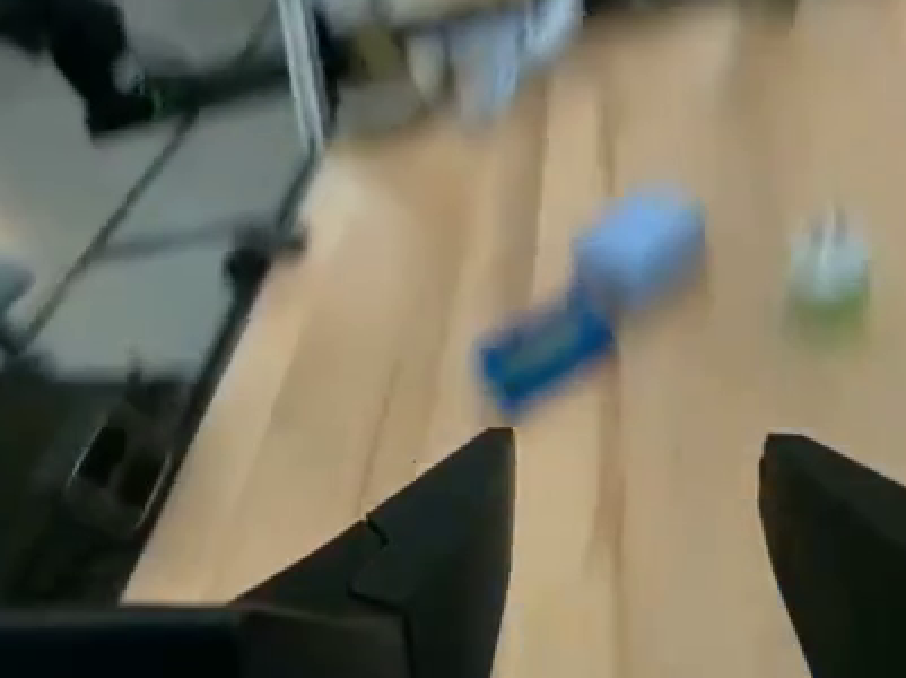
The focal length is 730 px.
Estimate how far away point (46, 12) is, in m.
0.596
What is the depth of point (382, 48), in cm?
54.6
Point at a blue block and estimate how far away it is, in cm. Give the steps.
Location: (642, 249)
Endpoints: (594, 295), (693, 202)
Size in the image = sqrt((693 - 594)^2 + (295 - 202)^2) = 136 px
Physical size: about 6.8 cm
Depth = focal length * physical size / size in the image = 730 * 6.8 / 136 = 36.5 cm
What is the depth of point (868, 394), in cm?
29.8
